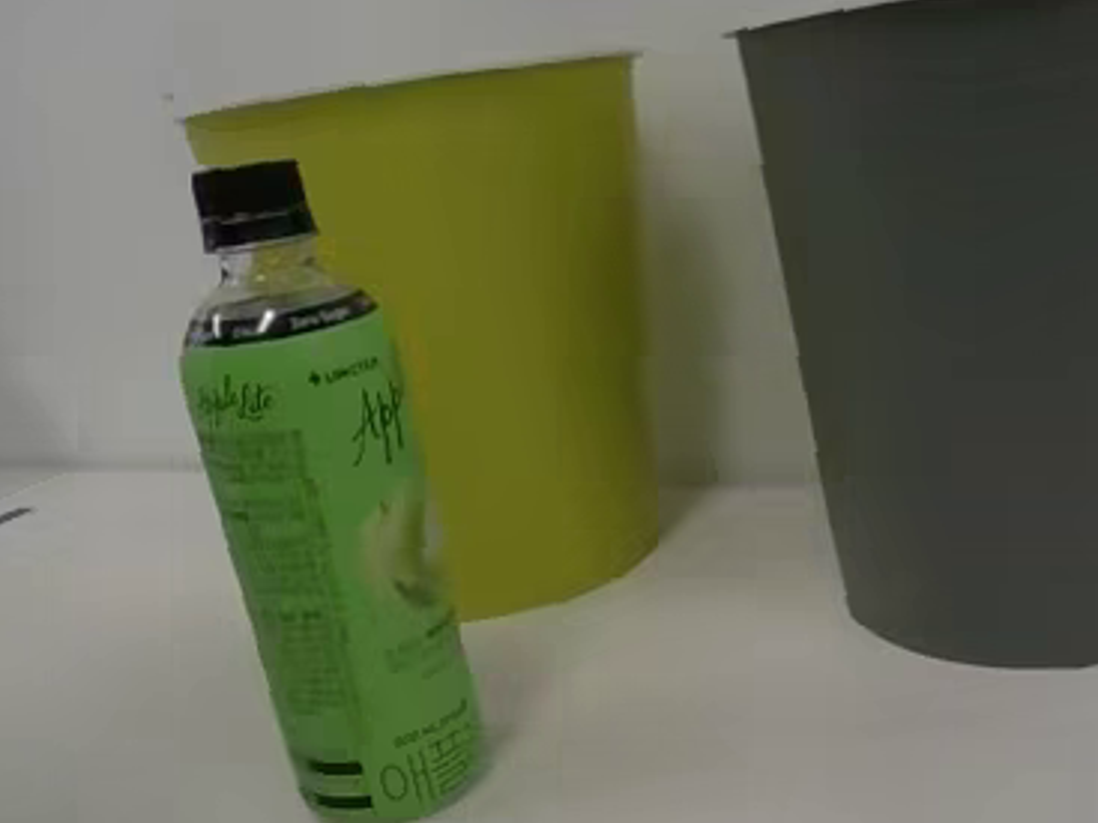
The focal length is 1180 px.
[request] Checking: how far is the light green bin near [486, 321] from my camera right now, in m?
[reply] about 0.476 metres
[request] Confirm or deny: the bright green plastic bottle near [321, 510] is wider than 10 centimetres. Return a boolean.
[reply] false
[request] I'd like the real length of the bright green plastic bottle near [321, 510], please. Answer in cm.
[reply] about 20.5 centimetres
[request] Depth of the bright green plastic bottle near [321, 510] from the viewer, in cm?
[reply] about 33.9 centimetres
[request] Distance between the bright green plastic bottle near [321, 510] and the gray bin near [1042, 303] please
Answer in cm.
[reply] about 23.0 centimetres
